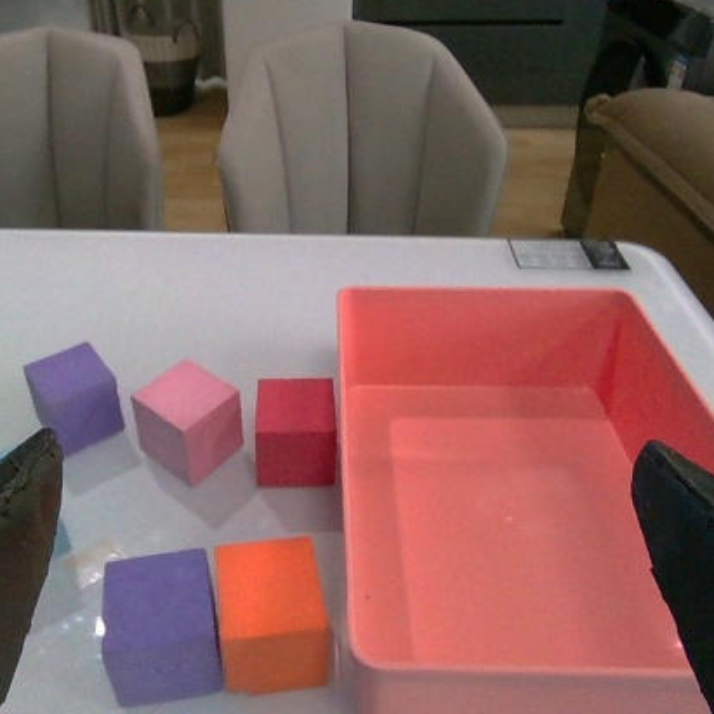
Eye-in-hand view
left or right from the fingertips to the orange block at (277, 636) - Left
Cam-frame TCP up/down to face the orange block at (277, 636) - Down
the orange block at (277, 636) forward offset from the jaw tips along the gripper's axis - 162 millimeters
